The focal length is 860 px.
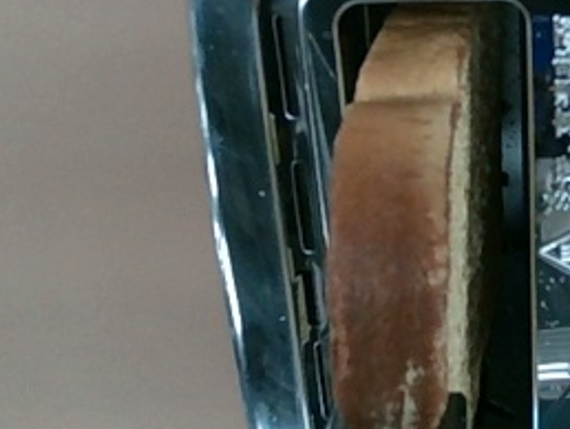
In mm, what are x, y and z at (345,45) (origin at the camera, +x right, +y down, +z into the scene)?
(12, -33, 164)

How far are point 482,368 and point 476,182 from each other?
5.1 cm

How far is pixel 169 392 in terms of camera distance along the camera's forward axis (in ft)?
1.51

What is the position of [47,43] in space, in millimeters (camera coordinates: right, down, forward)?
(-100, -74, 386)

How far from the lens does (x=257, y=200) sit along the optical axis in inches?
7.13

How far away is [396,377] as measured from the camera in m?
0.14

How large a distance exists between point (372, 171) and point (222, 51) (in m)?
0.05

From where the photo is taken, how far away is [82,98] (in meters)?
0.40

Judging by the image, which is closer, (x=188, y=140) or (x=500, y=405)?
(x=500, y=405)

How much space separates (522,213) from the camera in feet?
0.59

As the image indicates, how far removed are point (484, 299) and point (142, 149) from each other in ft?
0.79

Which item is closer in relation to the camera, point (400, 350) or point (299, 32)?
point (400, 350)

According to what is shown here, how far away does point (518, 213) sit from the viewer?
180 mm

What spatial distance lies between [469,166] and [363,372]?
0.05m

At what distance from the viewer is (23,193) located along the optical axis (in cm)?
42.6

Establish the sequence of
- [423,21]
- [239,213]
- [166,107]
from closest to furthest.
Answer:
[423,21], [239,213], [166,107]

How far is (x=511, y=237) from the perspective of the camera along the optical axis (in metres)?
0.18
